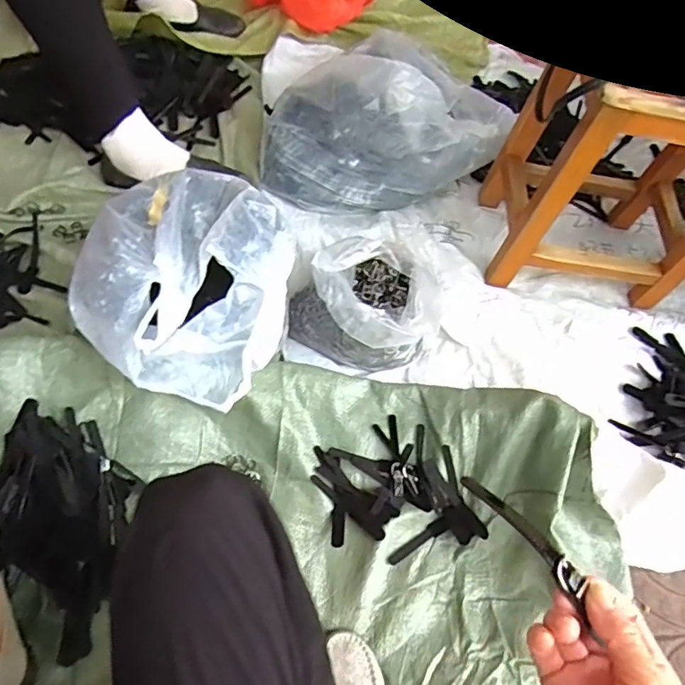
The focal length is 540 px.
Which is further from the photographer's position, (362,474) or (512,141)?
(512,141)

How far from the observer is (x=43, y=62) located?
0.87 meters

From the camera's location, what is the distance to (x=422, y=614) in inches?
26.18

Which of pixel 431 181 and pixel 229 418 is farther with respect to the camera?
pixel 431 181

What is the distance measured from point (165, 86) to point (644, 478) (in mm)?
1048

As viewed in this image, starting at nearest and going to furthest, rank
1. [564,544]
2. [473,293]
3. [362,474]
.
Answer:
[564,544], [362,474], [473,293]

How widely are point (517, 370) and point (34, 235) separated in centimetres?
76.5

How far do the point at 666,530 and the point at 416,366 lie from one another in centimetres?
40.1

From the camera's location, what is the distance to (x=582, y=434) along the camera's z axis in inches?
26.40

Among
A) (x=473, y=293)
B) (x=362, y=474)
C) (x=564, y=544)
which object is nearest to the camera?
(x=564, y=544)

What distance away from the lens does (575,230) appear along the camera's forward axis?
1011mm

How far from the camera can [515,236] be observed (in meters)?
0.84

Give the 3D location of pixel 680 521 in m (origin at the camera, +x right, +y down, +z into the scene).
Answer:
(0.457, 0.242, 0.724)

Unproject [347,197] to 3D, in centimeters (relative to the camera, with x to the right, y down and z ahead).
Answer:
(0.9, -24.7, 91.1)

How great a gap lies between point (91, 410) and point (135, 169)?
0.40 metres

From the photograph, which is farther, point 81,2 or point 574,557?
point 81,2

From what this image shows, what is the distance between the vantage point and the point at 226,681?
0.32 metres

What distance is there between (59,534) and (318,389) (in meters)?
0.35

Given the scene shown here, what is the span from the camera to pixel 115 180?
2.844ft

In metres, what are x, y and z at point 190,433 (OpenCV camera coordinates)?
(-0.202, 0.121, 0.711)

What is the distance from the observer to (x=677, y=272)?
0.86 meters

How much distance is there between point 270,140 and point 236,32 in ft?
1.20

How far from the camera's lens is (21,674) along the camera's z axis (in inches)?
21.16
